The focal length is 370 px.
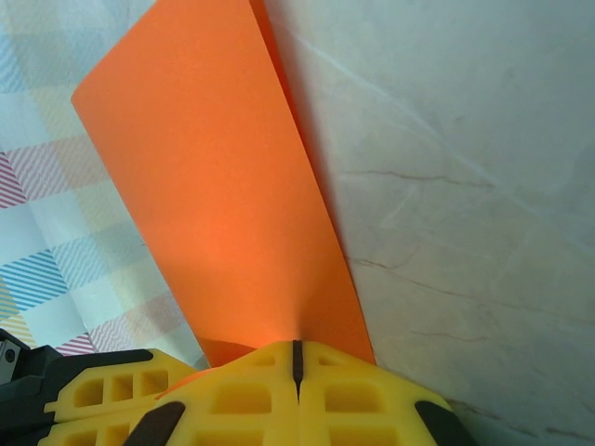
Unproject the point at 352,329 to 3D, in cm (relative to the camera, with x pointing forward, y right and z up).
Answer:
(7.6, 1.2, -2.2)

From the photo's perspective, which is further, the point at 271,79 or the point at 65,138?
the point at 65,138

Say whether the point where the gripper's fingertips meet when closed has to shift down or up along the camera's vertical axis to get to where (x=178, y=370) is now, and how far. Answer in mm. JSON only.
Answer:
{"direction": "down", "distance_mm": 26}

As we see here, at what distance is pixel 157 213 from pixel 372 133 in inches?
3.26

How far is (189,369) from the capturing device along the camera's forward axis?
15.4 centimetres

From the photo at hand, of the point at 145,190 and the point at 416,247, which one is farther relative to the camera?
the point at 145,190

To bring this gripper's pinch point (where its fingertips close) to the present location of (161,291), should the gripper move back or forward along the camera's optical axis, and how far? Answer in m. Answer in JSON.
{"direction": "forward", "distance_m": 0.084}

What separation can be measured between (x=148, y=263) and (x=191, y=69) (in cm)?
12.3

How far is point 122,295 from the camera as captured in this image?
259 mm

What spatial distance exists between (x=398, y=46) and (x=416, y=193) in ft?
0.066

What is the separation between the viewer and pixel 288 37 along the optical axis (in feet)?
0.198

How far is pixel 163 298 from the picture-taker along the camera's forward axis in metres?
0.179

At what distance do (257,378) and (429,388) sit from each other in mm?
32

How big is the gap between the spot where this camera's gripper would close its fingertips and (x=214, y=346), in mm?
52

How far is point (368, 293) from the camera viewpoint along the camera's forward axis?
0.227 ft

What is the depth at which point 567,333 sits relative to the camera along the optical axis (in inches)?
1.77

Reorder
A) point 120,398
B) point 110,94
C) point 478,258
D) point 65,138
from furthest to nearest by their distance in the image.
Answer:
point 65,138 → point 120,398 → point 110,94 → point 478,258

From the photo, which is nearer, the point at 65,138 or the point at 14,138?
the point at 65,138

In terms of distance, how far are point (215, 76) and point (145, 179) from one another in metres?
0.052

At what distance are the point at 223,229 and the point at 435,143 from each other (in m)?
0.060

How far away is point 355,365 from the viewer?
0.075 meters

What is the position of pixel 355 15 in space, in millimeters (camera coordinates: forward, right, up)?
(50, 9, 29)

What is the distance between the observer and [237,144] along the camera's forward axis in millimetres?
76

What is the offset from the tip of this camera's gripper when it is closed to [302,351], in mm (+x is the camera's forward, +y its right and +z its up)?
(-10, 1, 6)

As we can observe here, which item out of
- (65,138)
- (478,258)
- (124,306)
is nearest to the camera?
(478,258)

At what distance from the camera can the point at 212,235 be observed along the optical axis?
9.9cm

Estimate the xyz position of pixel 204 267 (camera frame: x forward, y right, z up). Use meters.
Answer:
(0.111, -0.027, -0.013)
